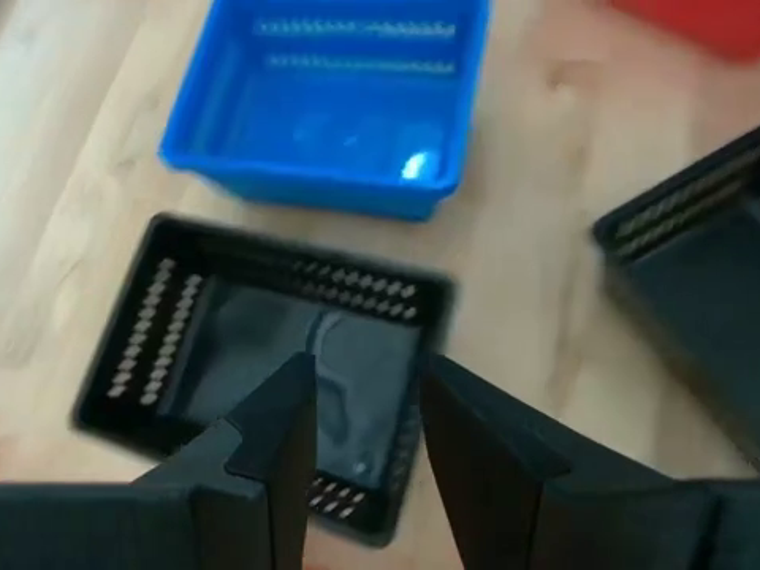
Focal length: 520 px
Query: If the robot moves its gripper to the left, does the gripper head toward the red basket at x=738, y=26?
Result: No.
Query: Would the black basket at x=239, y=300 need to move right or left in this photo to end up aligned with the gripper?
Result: Right.
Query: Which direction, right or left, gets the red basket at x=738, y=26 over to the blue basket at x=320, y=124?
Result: Left.
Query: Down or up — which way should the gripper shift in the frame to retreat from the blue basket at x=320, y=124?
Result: Down.
